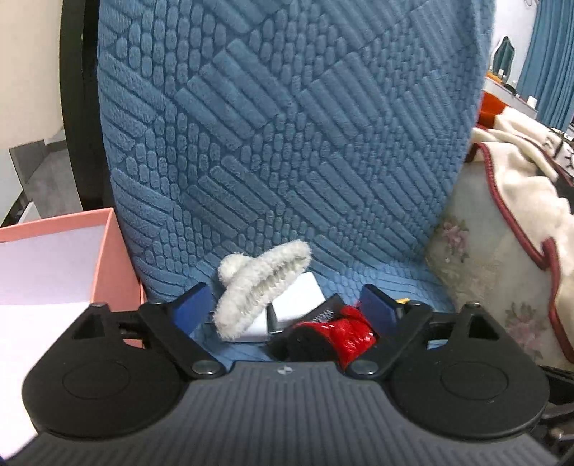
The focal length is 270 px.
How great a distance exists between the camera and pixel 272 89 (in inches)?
7.28

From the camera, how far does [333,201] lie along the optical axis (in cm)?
26.4

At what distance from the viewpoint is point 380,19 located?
0.16 meters

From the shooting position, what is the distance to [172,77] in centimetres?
15.6

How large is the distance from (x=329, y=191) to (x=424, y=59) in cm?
16.2

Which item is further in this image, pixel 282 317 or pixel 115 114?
pixel 282 317

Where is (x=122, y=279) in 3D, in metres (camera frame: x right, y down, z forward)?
(-0.135, 0.045, 0.192)

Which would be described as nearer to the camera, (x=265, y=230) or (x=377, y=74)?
(x=377, y=74)

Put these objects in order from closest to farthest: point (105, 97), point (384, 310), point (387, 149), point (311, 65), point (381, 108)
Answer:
point (384, 310) → point (105, 97) → point (311, 65) → point (381, 108) → point (387, 149)

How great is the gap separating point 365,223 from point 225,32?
0.23 meters

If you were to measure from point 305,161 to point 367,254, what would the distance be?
15.7 centimetres

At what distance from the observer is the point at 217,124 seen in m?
0.19

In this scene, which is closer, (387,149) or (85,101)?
(85,101)

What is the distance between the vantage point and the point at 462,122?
242 millimetres

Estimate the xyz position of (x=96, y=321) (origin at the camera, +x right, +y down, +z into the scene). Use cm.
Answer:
(-6.8, 3.5, 7.6)

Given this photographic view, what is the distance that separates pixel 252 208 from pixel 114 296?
0.462ft

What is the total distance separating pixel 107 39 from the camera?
0.12 metres

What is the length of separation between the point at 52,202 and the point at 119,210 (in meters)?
1.06

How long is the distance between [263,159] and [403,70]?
0.15 metres

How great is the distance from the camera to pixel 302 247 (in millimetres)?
270

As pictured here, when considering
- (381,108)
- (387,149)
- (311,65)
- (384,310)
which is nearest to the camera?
(384,310)

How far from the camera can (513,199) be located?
24.1 cm

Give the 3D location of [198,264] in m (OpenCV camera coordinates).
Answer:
(-0.090, 0.041, 0.269)
